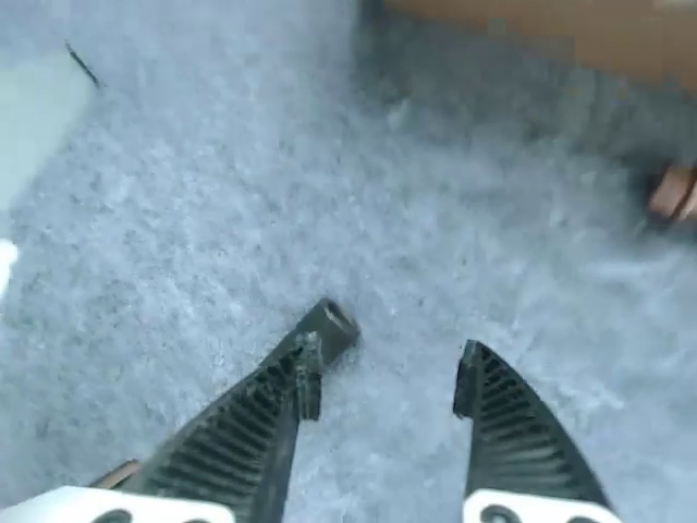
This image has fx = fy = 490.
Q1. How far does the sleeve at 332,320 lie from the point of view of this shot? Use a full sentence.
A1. Relative to the camera, the sleeve at 332,320 sits at a depth of 156 millimetres.

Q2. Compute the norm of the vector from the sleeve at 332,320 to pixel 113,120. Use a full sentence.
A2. The distance separating the sleeve at 332,320 and pixel 113,120 is roughly 140 millimetres.

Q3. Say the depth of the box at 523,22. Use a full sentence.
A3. Relative to the camera, the box at 523,22 sits at a depth of 143 millimetres.

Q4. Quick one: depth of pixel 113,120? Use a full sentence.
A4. In this image, the depth of pixel 113,120 is roughly 215 millimetres.

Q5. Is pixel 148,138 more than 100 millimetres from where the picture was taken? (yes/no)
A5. yes

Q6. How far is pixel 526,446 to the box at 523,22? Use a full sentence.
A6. The actual distance between pixel 526,446 and the box at 523,22 is close to 118 millimetres.

